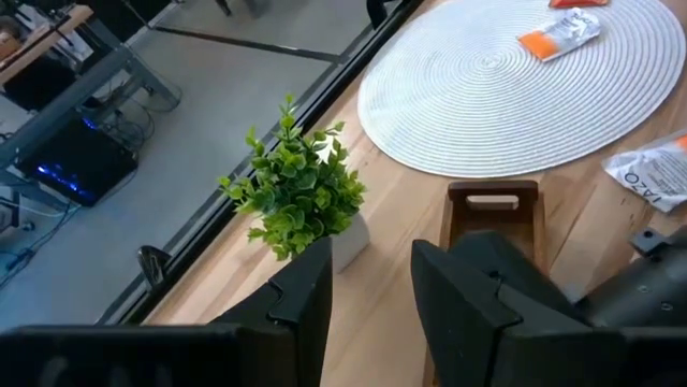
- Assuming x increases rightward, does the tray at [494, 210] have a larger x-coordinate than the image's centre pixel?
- Yes
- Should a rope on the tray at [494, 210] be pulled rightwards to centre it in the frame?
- No
